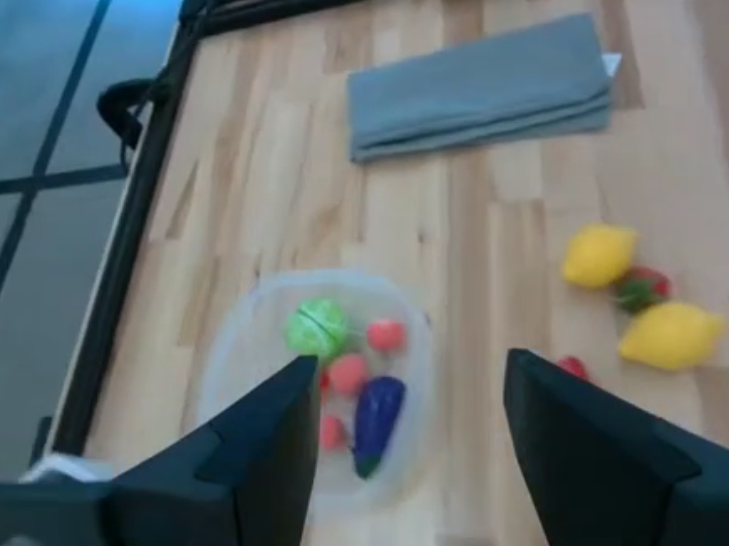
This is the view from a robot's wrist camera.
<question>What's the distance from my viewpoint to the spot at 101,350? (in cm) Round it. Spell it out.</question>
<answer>Fifty-one centimetres</answer>
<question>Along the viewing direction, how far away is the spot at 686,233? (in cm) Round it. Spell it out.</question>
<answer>Forty centimetres</answer>
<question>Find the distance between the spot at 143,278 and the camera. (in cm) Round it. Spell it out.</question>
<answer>Fifty-five centimetres</answer>
